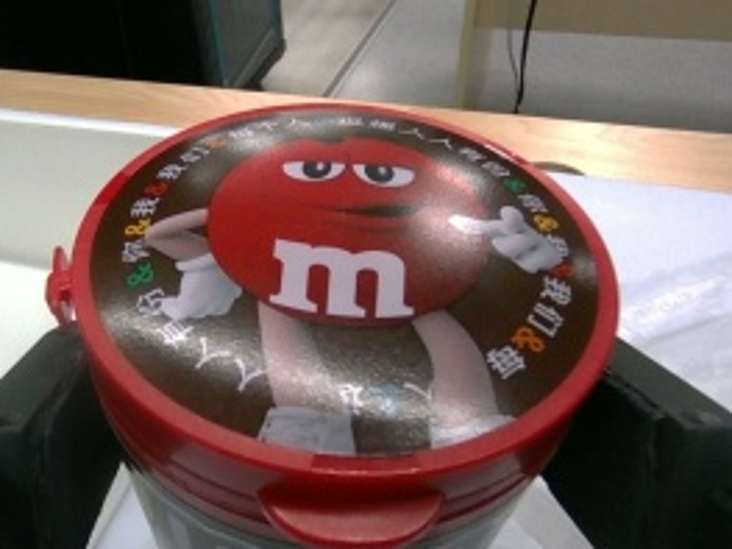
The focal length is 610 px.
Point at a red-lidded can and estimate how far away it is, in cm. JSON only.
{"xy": [335, 285], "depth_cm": 6.9}
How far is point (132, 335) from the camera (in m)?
0.065
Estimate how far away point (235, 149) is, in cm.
8.7
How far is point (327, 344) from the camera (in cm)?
6.4
